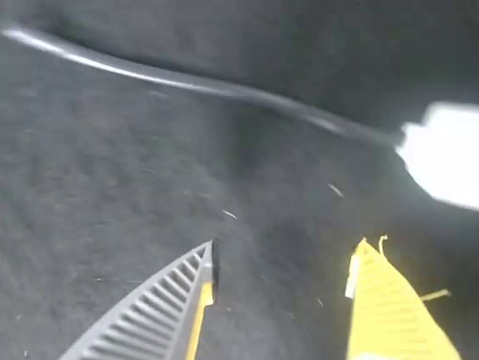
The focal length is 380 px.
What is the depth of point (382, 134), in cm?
13.8
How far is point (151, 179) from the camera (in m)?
0.14
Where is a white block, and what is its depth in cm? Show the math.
Pixel: (476, 169)
Edges: (462, 205), (478, 106)
Span in pixels = sqrt((478 - 462)^2 + (205 - 106)^2) = 100 px
Actual span ≈ 3.8 cm
Depth = focal length * actual span / span in pixels = 380 * 3.8 / 100 = 14.4 cm
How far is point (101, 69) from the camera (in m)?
0.12
